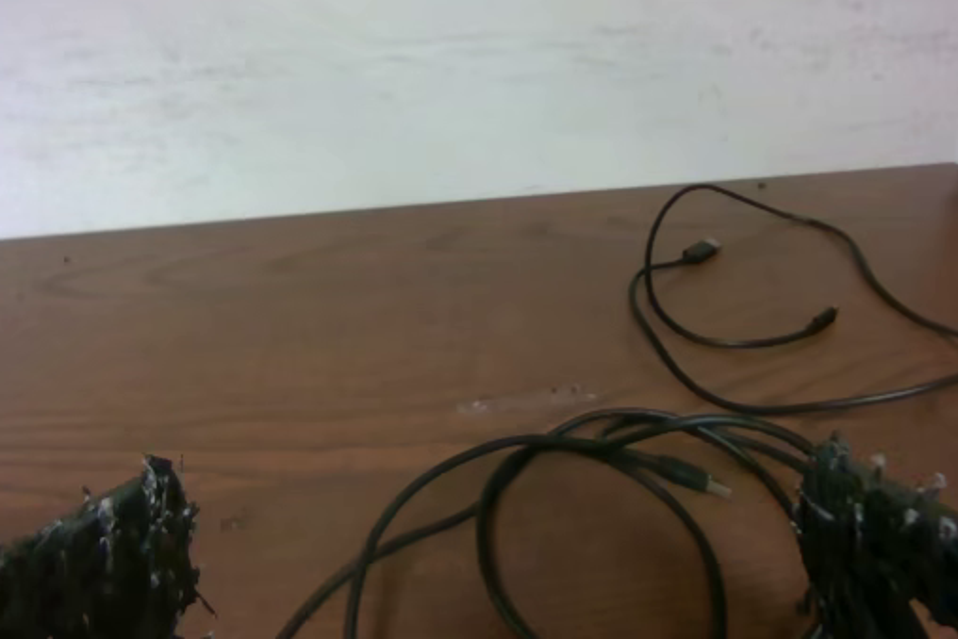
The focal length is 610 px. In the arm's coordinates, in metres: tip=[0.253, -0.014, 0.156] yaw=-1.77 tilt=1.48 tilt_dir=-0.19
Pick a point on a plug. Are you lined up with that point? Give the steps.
Plug: pixel (698, 475)
Where the gripper would land if lowered vertically: below the image
Offset right in the image ≈ 0.096 m
Offset up in the image ≈ 0.151 m
Image right, in the arm's axes = (cos(yaw), sin(yaw)) = (cos(-1.77), sin(-1.77)) = (-0.198, -0.980)
Image up, in the arm's axes = (-sin(yaw), cos(yaw)) = (0.980, -0.198)
Move = offset right × image right + offset up × image up = 0.096 × (-0.198, -0.980) + 0.151 × (0.980, -0.198) = (0.129, -0.124) m
Goal = tip + move = (0.253, -0.014) + (0.129, -0.124) = (0.382, -0.138) m
Length of the move = √(0.129² + (-0.124)²) = 0.179 m
Lined up (within 0.02 m)? 0.179 ≥ 0.02, so no
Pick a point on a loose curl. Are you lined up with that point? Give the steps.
Loose curl: pixel (757, 344)
Where the gripper would land if lowered vertically: below the image
Offset right in the image ≈ 0.166 m
Offset up in the image ≈ 0.262 m
Image right, in the arm's axes = (cos(yaw), sin(yaw)) = (cos(-1.77), sin(-1.77)) = (-0.198, -0.980)
Image up, in the arm's axes = (-sin(yaw), cos(yaw)) = (0.980, -0.198)
Move = offset right × image right + offset up × image up = 0.166 × (-0.198, -0.980) + 0.262 × (0.980, -0.198) = (0.224, -0.215) m
Goal = tip + move = (0.253, -0.014) + (0.224, -0.215) = (0.477, -0.229) m
Length of the move = √(0.224² + (-0.215)²) = 0.310 m
Lined up (within 0.02 m)? 0.310 ≥ 0.02, so no
